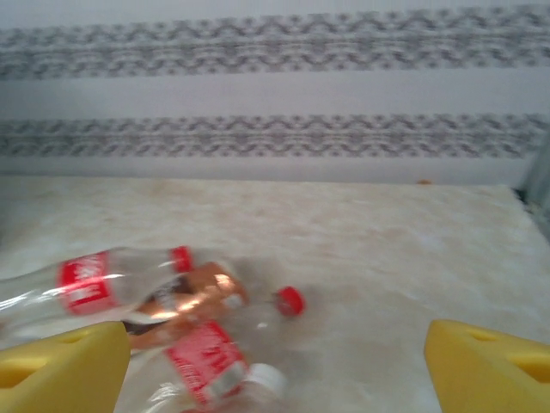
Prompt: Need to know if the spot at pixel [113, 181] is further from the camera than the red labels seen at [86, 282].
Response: yes

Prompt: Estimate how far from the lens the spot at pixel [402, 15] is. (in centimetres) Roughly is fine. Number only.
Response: 41

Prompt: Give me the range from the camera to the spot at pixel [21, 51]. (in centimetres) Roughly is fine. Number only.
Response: 48

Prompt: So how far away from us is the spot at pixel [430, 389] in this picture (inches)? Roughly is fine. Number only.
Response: 11

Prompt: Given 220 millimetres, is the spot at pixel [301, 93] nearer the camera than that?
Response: no

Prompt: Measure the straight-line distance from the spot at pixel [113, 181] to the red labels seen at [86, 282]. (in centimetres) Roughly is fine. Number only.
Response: 29

